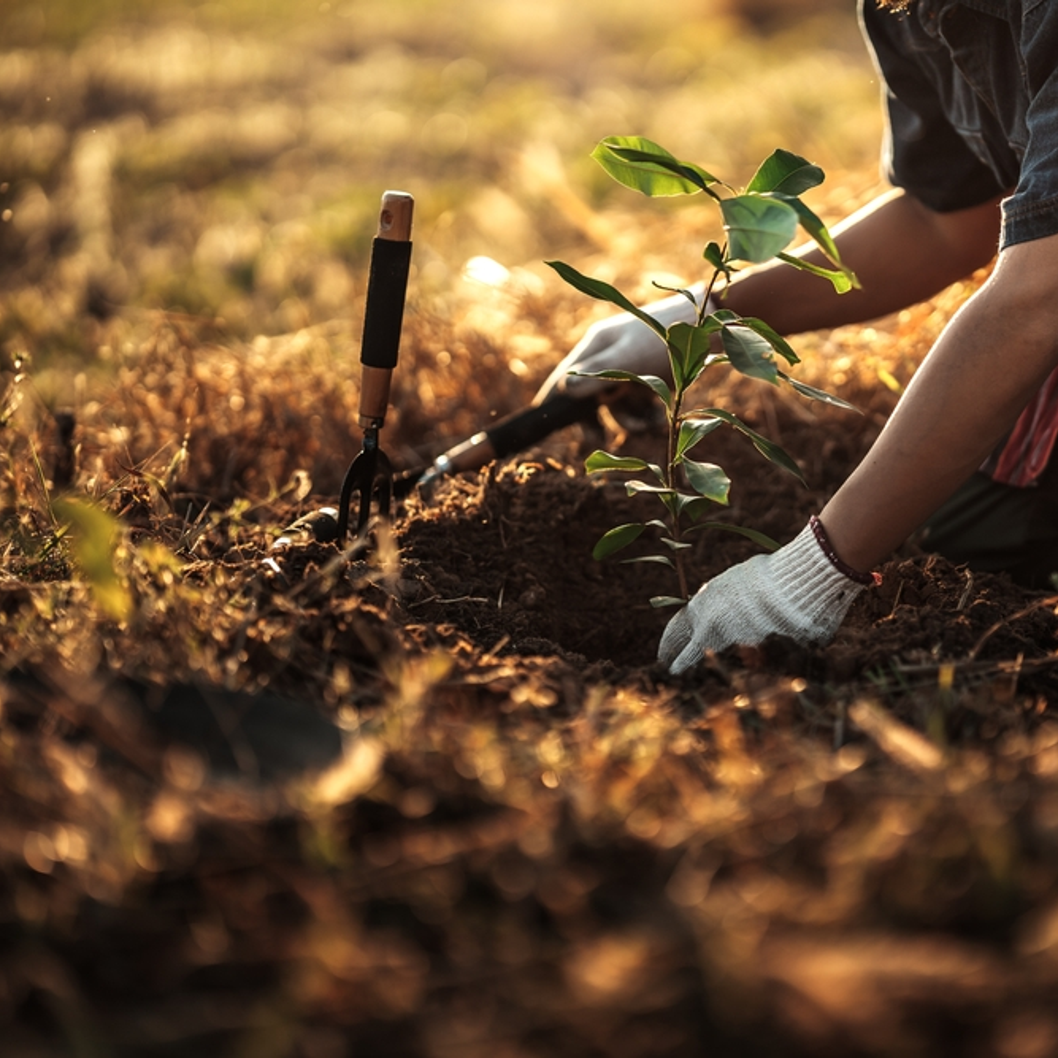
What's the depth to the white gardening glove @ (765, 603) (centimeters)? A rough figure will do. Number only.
122

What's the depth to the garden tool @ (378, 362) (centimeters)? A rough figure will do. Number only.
132

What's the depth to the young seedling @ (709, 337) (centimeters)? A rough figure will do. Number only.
120

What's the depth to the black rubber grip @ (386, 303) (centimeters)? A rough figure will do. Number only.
131

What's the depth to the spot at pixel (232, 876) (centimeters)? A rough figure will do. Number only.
89

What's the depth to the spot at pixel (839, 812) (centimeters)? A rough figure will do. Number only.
91

